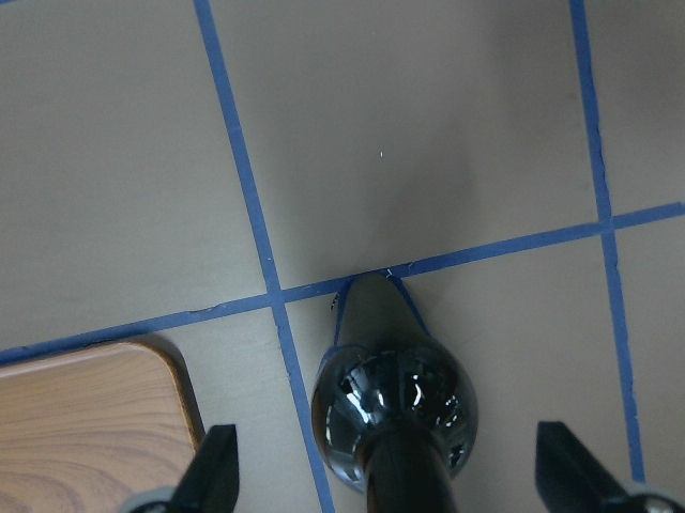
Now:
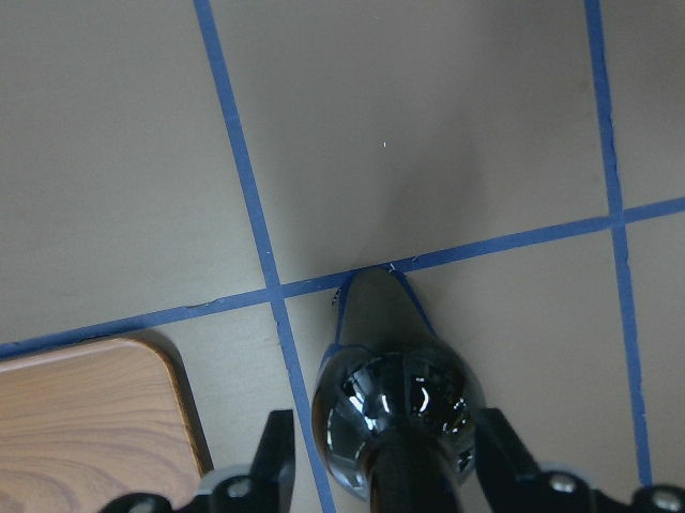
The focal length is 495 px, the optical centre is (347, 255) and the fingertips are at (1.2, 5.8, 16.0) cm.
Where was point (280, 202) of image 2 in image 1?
[281, 210]
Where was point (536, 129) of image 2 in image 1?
[528, 139]
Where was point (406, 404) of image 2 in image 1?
[400, 399]
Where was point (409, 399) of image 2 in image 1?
[403, 394]
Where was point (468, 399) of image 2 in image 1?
[460, 396]
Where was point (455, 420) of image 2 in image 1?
[447, 415]
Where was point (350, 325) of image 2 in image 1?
[348, 327]
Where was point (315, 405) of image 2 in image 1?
[314, 404]
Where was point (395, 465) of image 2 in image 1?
[389, 457]
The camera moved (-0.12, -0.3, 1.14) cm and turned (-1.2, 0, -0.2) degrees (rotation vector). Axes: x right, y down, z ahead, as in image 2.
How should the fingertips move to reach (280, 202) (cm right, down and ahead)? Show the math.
In image 1: (281, 210)
Lens distortion: small
Without the rotation = (281, 210) rotated by (1.2, 0, 0.2) degrees = (281, 199)
Parallax in y = 199 - 202 = -3 px, too small to triangulate
Depth: about 33.6 cm
Right of the camera = (x - centre x) * depth / focal length = (280 - 347) * 33.6 / 495 = -4.5 cm
Down from the camera = (y - centre y) * depth / focal length = (202 - 255) * 33.6 / 495 = -3.6 cm
From the fingertips = (right, down, depth) - fingertips = (-4.5, -3.6, 33.6) - (1.2, 5.8, 16.0) = (-5.7, -9.4, 17.6) cm
Between the fingers? no
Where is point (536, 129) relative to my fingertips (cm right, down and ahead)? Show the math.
In image 1: (528, 139)
Lens distortion: small
Without the rotation = (528, 139) rotated by (1.2, 0, 0.2) degrees = (529, 129)
Parallax in x = 529 - 536 = -7 px, too small to triangulate
Depth: about 32.7 cm
Right of the camera = (x - centre x) * depth / focal length = (536 - 347) * 32.7 / 495 = 12.5 cm
Down from the camera = (y - centre y) * depth / focal length = (129 - 255) * 32.7 / 495 = -8.3 cm
From the fingertips = (right, down, depth) - fingertips = (12.5, -8.3, 32.7) - (1.2, 5.8, 16.0) = (11.3, -14.1, 16.7) cm
Between the fingers? no
